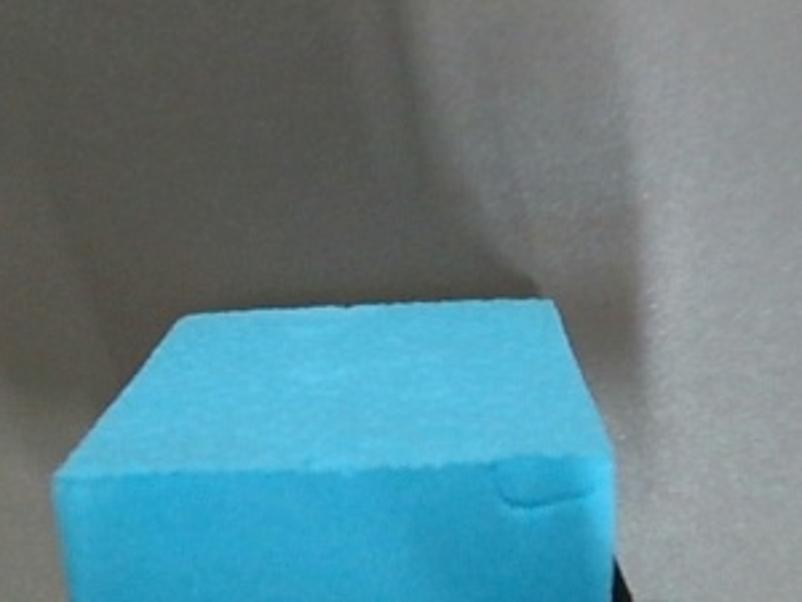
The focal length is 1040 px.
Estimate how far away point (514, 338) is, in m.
0.153
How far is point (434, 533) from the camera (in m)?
0.110
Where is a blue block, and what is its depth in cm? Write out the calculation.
Position in the image: (335, 520)
Edge pixels: (65, 551), (610, 551)
Size in pixels = 610 - 65 = 545 px
Real size: about 5.8 cm
Depth = focal length * real size / size in pixels = 1040 * 5.8 / 545 = 11.1 cm
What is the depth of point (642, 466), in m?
0.174
